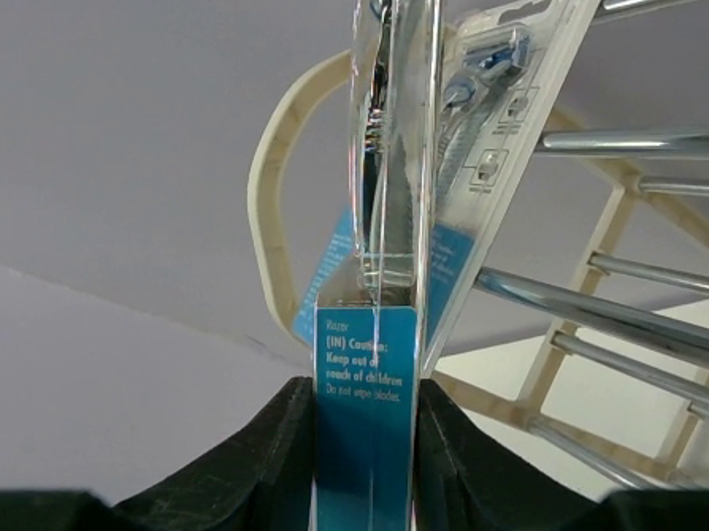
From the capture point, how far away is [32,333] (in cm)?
78.9

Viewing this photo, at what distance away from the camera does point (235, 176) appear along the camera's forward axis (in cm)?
52.4

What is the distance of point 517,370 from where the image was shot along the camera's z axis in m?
0.693

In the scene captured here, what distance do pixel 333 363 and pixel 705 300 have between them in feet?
1.709

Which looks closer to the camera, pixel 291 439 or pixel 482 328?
pixel 291 439

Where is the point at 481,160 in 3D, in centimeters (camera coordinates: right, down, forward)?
(5.3, -4.3, 26.1)

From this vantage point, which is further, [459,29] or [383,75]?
[459,29]

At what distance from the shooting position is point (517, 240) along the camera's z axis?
0.531 meters

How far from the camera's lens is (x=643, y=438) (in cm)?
53.3

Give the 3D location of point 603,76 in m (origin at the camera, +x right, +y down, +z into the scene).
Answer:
(0.139, -0.105, 0.351)

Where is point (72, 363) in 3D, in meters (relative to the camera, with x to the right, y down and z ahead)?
(-0.365, 0.128, 0.805)

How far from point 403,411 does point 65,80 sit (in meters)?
0.422

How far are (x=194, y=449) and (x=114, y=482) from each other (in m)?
0.112

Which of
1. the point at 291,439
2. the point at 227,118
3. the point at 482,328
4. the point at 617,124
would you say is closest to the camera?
the point at 291,439

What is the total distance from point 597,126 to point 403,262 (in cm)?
30.7

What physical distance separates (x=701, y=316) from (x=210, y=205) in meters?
0.446

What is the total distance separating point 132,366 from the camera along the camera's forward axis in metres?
0.845

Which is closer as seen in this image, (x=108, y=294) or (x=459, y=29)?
(x=459, y=29)

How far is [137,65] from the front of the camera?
423 millimetres

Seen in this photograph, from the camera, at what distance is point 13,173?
57.9 centimetres

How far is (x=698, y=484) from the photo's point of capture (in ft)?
1.560

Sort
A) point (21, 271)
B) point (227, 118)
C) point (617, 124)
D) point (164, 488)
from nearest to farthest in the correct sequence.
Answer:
point (164, 488) < point (617, 124) < point (227, 118) < point (21, 271)

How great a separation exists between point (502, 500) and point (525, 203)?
43.1 centimetres
